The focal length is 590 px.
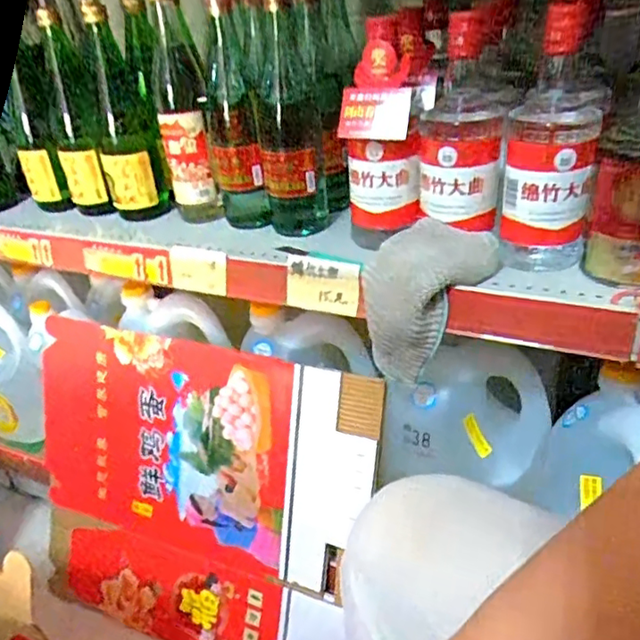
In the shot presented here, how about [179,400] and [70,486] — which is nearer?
[179,400]

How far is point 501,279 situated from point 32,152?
641mm

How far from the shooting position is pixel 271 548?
742 mm

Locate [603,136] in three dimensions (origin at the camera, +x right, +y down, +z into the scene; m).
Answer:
(0.241, -0.156, 0.508)

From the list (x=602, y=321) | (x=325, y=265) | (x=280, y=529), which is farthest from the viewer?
(x=280, y=529)

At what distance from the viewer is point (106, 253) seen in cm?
69.1

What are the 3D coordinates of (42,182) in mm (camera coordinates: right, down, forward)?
(-388, -192, 815)

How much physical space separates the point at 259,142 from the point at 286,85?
0.069m

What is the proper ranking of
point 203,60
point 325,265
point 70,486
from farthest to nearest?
point 70,486 → point 203,60 → point 325,265

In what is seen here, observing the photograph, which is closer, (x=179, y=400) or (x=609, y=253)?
(x=609, y=253)

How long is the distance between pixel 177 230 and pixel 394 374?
37.7cm

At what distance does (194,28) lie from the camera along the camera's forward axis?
0.645m

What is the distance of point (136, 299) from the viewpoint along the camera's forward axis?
0.812m

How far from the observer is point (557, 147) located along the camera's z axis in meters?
0.519

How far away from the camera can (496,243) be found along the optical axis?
1.910 ft

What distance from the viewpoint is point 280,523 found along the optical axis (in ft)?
2.402

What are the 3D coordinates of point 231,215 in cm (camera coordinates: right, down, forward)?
(-11.1, -13.0, 73.3)

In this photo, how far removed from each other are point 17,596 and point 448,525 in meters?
0.385

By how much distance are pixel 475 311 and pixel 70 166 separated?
22.11 inches

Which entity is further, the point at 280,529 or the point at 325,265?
the point at 280,529

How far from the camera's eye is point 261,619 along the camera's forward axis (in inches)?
29.84

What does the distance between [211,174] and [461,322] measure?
0.366 m

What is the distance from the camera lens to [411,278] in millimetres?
534
